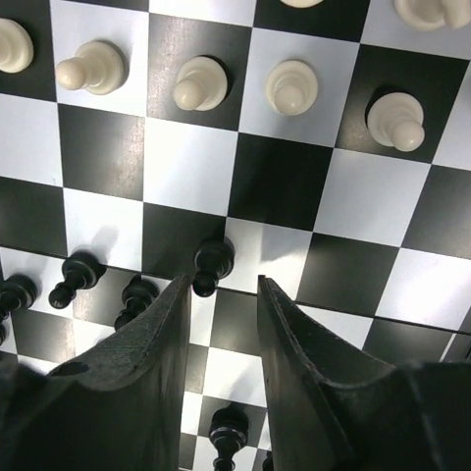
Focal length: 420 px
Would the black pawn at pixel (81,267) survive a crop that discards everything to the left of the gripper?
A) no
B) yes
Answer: A
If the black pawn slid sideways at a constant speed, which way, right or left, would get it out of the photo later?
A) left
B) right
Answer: B
